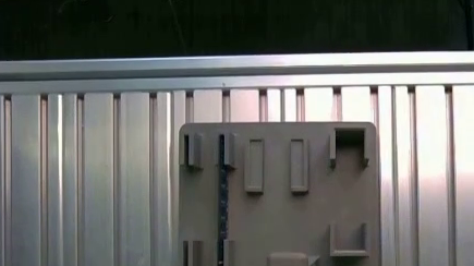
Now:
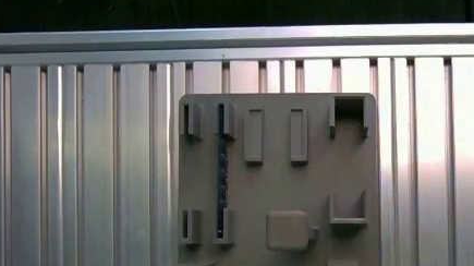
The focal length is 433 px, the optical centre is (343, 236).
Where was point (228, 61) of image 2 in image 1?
[228, 89]
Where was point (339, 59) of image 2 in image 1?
[340, 87]
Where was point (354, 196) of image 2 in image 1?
[355, 226]
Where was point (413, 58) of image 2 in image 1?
[414, 86]
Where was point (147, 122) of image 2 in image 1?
[147, 150]
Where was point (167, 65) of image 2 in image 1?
[167, 94]
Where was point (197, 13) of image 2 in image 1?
[197, 23]
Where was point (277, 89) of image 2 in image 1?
[277, 117]
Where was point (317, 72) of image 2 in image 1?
[318, 100]
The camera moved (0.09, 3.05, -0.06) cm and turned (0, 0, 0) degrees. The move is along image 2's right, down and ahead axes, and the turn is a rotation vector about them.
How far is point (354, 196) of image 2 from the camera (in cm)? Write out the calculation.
Match in image 1: (355, 226)
Lens distortion: small
With the camera's turn undone = (355, 226) rotated by (0, 0, 0) degrees = (355, 226)
Parallax in y = 226 - 196 = 30 px
Pixels from centre = 226 - 236 = -10 px
Depth = (focal length * move down - pixels from centre * move ahead) / parallax = (433 * 3.05 - (-10) * (-0.06)) / 30 = (1320.65 - 0.6) / 30 = 1320.05 / 30 = 44.0 cm
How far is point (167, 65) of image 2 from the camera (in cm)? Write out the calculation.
Match in image 1: (167, 94)
Lens distortion: small
With the camera's turn undone = (167, 94) rotated by (0, 0, 0) degrees = (167, 94)
Parallax in y = 94 - 65 = 29 px
Pixels from centre = 94 - 236 = -142 px
Depth = (focal length * move down - pixels from centre * move ahead) / parallax = (433 * 3.05 - (-142) * (-0.06)) / 29 = (1320.65 - 8.52) / 29 = 1312.13 / 29 = 45.2 cm
